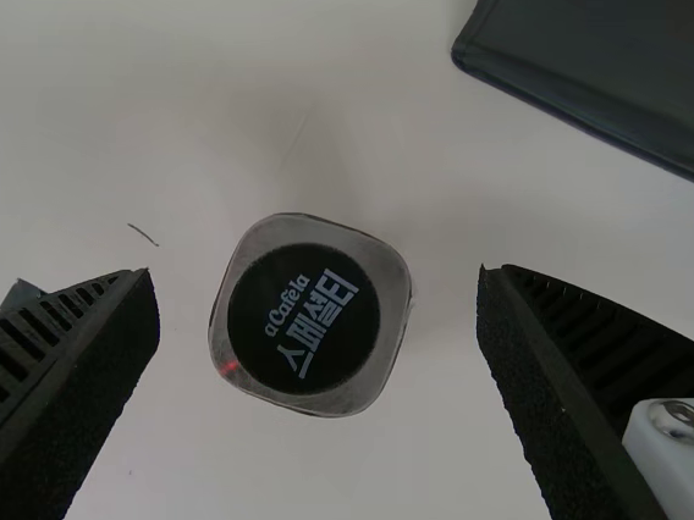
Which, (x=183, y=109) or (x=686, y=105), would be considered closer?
(x=686, y=105)

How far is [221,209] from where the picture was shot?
0.286 m

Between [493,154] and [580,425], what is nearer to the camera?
[580,425]

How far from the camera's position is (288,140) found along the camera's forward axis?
291 mm

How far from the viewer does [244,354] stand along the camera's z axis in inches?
4.64

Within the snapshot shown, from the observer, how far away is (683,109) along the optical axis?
245 mm

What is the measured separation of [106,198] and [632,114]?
1.019 feet

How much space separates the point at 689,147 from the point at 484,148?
0.382 feet

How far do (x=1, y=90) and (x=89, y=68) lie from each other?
5.3 cm

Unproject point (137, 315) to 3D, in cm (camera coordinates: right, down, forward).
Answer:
(-4.7, 1.2, 10.7)

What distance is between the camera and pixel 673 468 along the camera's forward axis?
56 millimetres

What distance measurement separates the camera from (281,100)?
0.294 metres

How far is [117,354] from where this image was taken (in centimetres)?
9.7

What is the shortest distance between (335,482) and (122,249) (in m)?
0.182

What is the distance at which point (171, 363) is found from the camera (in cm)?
27.7

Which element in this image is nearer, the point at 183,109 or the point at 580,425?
the point at 580,425

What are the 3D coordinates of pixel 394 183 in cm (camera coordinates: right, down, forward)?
(2.9, -4.7, 29.2)
